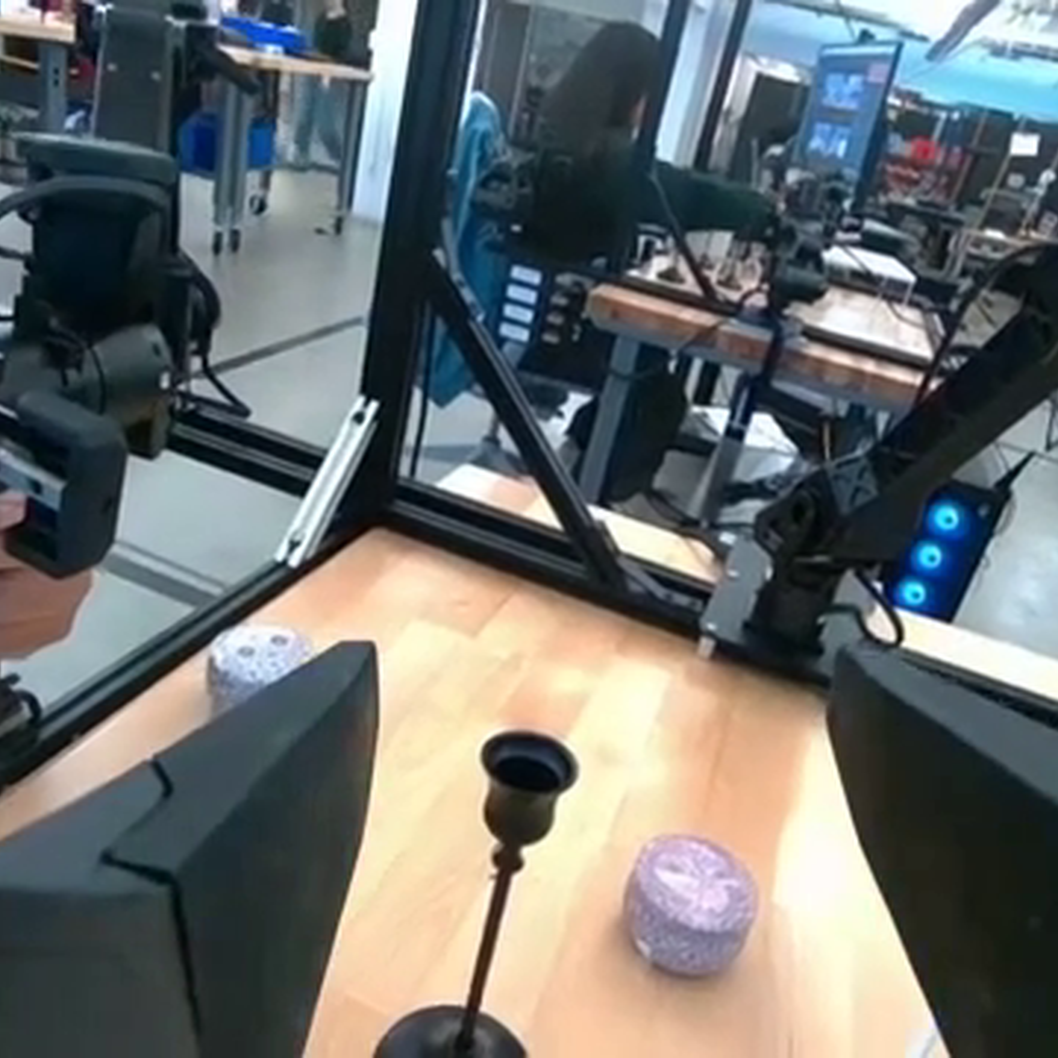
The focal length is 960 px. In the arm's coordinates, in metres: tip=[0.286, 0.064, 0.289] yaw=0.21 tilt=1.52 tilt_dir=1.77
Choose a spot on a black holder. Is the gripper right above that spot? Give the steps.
Black holder: pixel (533, 768)
Where the gripper would land: below the picture
Gap right in the picture ≈ 0.020 m
Gap up in the picture ≈ 0.166 m
Picture right, in the arm's axes = (cos(yaw), sin(yaw)) = (cos(0.21), sin(0.21)) = (0.978, 0.208)
Picture up, in the arm's axes = (-sin(yaw), cos(yaw)) = (-0.208, 0.978)
Move = gap right × picture right + gap up × picture up = 0.020 × (0.978, 0.208) + 0.166 × (-0.208, 0.978) = (-0.015, 0.167) m
New position = tip + move = (0.286, 0.064) + (-0.015, 0.167) = (0.271, 0.231) m
Distance to move = √((-0.015)² + 0.167²) = 0.168 m
Lined up (within 0.02 m)? 0.168 ≥ 0.02, so no
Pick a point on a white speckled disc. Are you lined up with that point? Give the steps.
White speckled disc: pixel (689, 883)
Where the gripper would land: below the picture
Gap right in the picture ≈ 0.123 m
Gap up in the picture ≈ 0.259 m
Picture right, in the arm's axes = (cos(yaw), sin(yaw)) = (cos(0.21), sin(0.21)) = (0.978, 0.208)
Picture up, in the arm's axes = (-sin(yaw), cos(yaw)) = (-0.208, 0.978)
Move = gap right × picture right + gap up × picture up = 0.123 × (0.978, 0.208) + 0.259 × (-0.208, 0.978) = (0.066, 0.279) m
New position = tip + move = (0.286, 0.064) + (0.066, 0.279) = (0.352, 0.343) m
Distance to move = √(0.066² + 0.279²) = 0.287 m
Lined up (within 0.02 m)? 0.287 ≥ 0.02, so no
